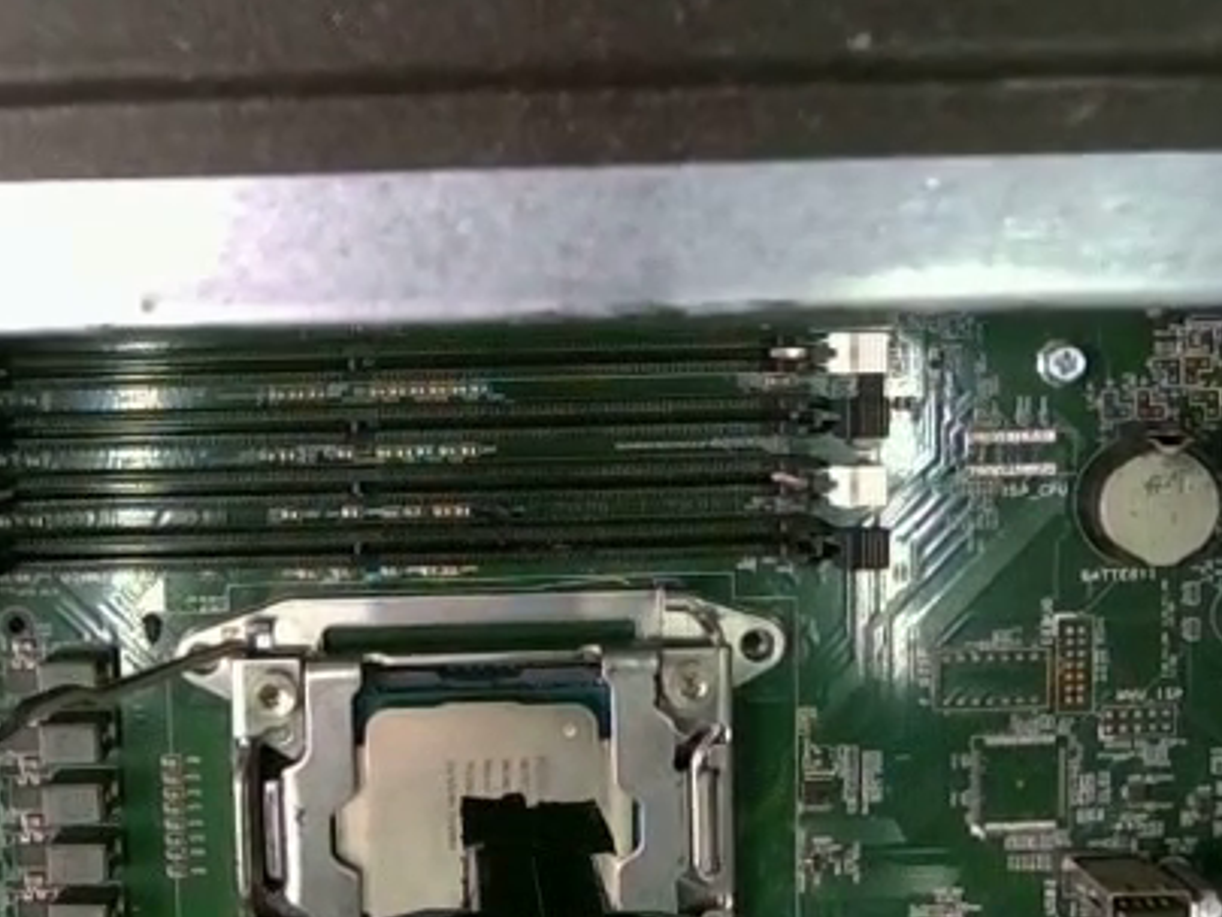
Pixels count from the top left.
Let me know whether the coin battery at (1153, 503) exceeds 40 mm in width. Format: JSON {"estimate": false}
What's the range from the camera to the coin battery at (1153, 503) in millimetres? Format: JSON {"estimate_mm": 196}
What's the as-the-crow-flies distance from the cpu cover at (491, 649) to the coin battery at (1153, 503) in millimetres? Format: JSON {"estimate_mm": 112}
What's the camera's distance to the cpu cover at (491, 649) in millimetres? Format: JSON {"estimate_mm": 202}
